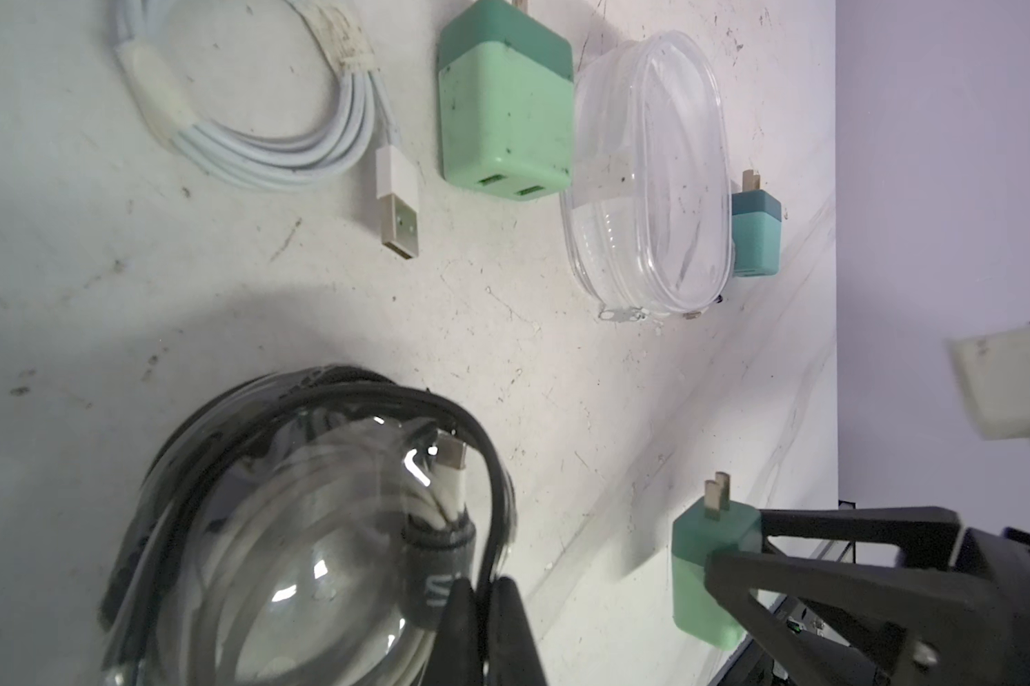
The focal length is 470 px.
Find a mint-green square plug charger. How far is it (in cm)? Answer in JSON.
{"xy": [506, 61], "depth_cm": 13.4}
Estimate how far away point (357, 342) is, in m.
0.131
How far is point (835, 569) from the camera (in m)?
0.158
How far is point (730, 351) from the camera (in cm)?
32.0
